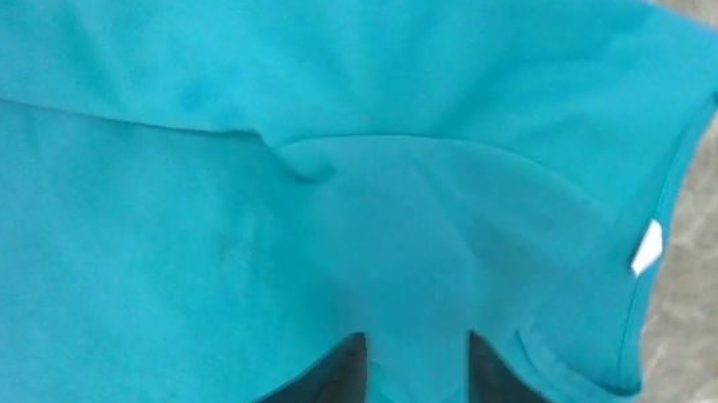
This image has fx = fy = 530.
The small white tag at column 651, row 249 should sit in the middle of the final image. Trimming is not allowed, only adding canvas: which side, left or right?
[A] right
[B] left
[A] right
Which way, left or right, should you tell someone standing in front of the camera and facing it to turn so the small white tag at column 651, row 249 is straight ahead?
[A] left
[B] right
[A] left
